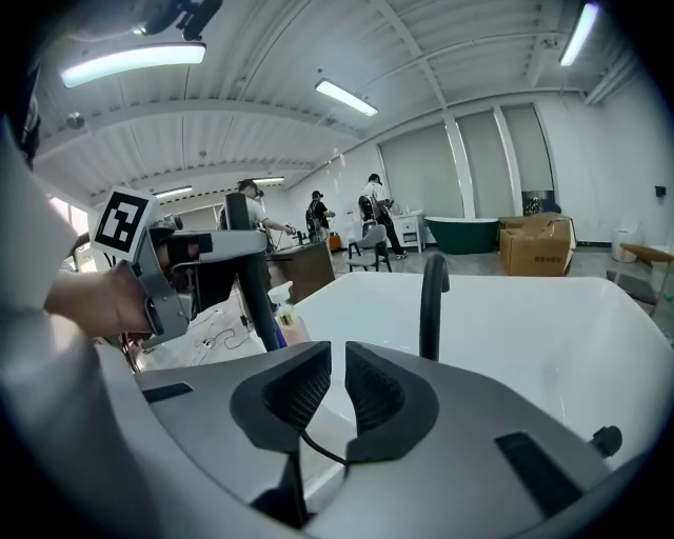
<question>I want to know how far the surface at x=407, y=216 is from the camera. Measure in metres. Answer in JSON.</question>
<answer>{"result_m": 2.88}</answer>
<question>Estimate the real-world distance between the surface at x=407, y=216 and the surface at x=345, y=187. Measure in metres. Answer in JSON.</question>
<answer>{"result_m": 2.01}</answer>
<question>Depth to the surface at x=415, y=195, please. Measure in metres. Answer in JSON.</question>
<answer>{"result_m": 3.11}</answer>
